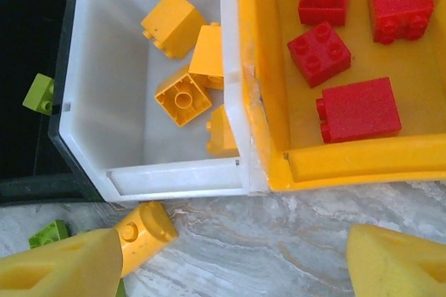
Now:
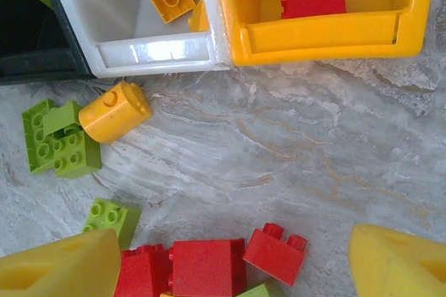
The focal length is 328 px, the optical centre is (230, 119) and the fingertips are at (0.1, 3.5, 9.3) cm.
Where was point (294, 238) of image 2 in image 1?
out of view
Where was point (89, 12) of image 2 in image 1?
[94, 137]
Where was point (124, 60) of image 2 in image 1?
[140, 187]
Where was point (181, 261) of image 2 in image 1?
out of view
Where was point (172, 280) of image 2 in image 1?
out of view
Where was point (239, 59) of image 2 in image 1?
[279, 188]
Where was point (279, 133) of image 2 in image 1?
[332, 261]
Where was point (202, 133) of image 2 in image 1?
[240, 260]
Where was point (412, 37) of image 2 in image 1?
out of view
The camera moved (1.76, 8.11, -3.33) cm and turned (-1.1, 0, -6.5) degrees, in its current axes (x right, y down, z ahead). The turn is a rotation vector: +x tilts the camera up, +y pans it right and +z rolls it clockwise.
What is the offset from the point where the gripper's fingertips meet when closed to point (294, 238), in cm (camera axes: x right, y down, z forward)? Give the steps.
In image 1: out of view, so can't triangulate
Depth by eye ≈ 19.3 cm
Right of the camera = (x − centre x) × depth / focal length = (294 − 230) × 19.3 / 328 = 3.8 cm
Down from the camera = (y − centre y) × depth / focal length = (238 − 119) × 19.3 / 328 = 7.0 cm
From the fingertips = (right, down, depth) − fingertips = (3.8, 7.0, 19.3) − (0.1, 3.5, 9.3) = (3.7, 3.5, 10.0) cm
If I closed now, would that point be between the fingertips? no
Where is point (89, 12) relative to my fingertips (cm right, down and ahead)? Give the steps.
In image 1: (94, 137)
Lens distortion: small
Without the rotation = (94, 137) rotated by (1.1, 0, 6.5) degrees = (93, 115)
Parallax in y = 115 − 12 = 103 px
Pixels from centre = 115 − 119 = -4 px
Depth = (focal length × move down − pixels from centre × move ahead) / parallax = (328 × 8.11 − (-4) × (-3.33)) / 103 = (2660.08 − 13.32) / 103 = 2646.76 / 103 = 25.7 cm
Right of the camera = (x − centre x) × depth / focal length = (89 − 230) × 25.7 / 328 = -11.0 cm
Down from the camera = (y − centre y) × depth / focal length = (12 − 119) × 25.7 / 328 = -8.4 cm
From the fingertips = (right, down, depth) − fingertips = (-11.0, -8.4, 25.7) − (0.1, 3.5, 9.3) = (-11.1, -11.9, 16.4) cm
If I closed now, would that point be between the fingertips? no
